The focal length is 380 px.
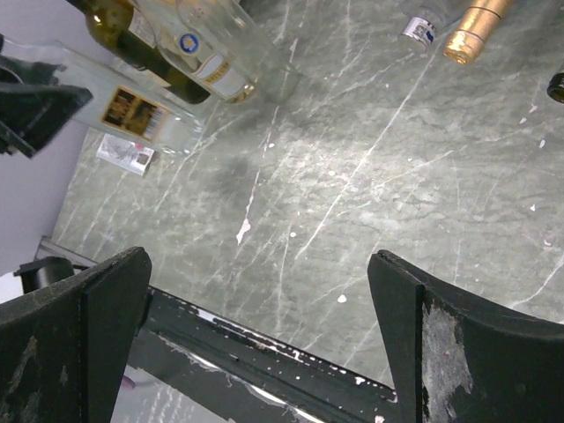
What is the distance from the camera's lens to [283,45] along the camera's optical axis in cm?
60.1

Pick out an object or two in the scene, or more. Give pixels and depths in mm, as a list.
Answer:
- dark green bottle (113, 25): 506 mm

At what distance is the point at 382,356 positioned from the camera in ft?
1.356

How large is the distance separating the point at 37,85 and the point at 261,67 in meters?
0.332

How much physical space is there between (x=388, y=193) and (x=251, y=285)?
216 mm

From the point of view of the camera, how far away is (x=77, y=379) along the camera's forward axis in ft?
0.310

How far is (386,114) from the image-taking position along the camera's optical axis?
18.92 inches

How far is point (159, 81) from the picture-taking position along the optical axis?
60.0 centimetres

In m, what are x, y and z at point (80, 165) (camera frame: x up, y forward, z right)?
(0.101, 0.818, -0.439)

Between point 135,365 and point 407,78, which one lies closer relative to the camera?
point 407,78

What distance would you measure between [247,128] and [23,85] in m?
0.315

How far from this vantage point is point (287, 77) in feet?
1.896

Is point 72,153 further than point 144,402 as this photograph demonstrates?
Yes

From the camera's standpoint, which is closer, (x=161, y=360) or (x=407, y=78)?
(x=407, y=78)

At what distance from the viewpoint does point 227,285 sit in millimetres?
540

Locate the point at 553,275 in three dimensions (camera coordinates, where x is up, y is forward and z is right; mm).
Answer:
(-59, 355, 250)

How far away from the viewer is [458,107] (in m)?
0.437

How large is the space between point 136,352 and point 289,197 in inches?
13.58
